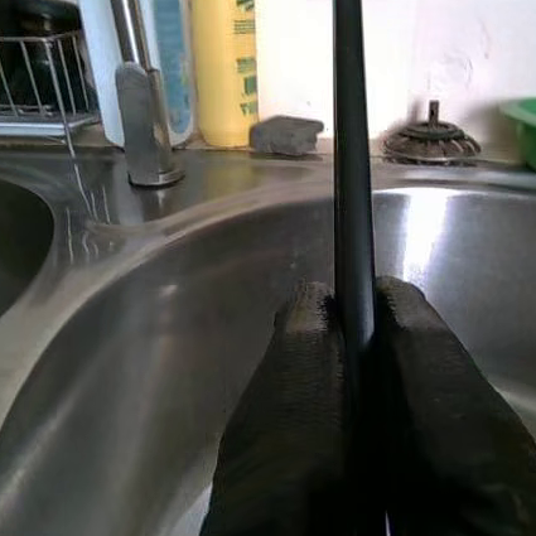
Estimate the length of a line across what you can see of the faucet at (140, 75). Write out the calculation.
Physical size ~ 2.4 cm
Opposite edges: (116, 81), (159, 72)
Apparent size = sqrt((159 - 116)**2 + (81 - 72)**2) = 44 px
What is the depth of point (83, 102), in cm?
38.8
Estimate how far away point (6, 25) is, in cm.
35.4
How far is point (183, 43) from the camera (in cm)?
36.0
